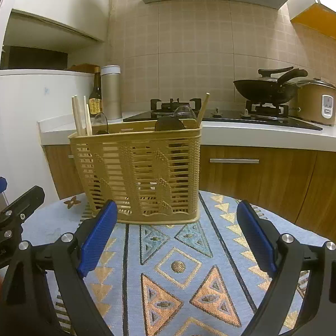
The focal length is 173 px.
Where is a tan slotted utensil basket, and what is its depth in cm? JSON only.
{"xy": [140, 173], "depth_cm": 22.0}
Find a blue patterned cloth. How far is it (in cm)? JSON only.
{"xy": [179, 267], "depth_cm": 17.9}
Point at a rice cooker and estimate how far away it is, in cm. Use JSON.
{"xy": [317, 100], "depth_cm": 63.8}
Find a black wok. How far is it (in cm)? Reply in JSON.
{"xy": [266, 87], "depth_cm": 57.1}
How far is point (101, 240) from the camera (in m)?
0.080
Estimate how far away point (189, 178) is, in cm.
22.6
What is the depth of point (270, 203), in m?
0.514
